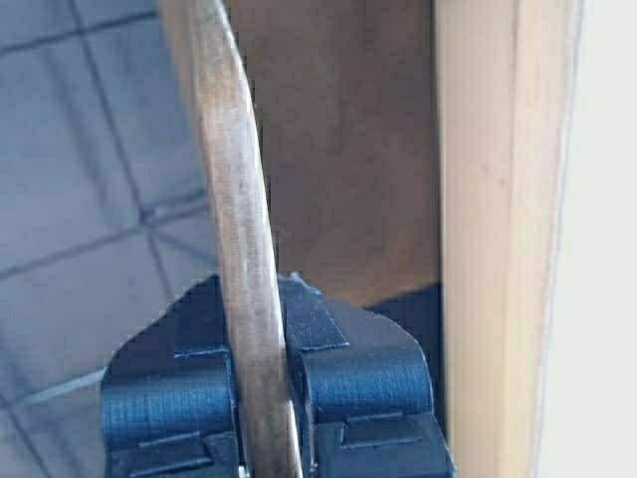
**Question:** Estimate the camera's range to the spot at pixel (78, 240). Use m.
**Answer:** 0.899 meters

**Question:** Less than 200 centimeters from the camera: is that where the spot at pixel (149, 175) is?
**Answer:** yes

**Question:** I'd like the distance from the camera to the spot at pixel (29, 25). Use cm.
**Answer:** 76.3 centimeters

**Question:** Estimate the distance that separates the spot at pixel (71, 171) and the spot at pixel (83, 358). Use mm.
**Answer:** 292 millimeters

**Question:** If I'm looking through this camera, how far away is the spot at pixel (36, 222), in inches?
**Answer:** 34.1 inches

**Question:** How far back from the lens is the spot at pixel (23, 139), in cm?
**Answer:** 81.4 centimeters

